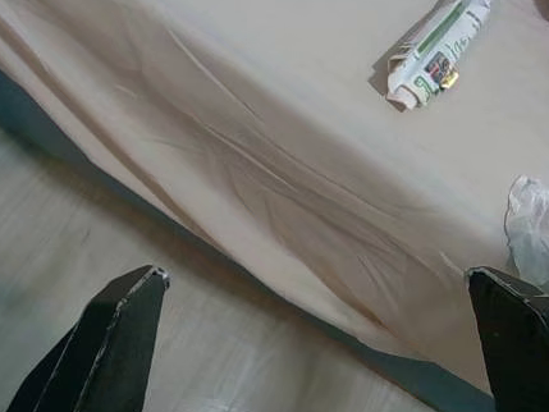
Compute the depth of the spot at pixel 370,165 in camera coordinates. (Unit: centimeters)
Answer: 35.6
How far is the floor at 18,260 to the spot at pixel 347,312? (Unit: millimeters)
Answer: 448
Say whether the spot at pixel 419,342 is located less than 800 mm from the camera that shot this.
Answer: Yes
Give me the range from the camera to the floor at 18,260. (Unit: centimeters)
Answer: 68.6
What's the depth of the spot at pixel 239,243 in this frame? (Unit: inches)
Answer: 18.7
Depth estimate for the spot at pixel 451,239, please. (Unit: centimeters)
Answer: 36.7
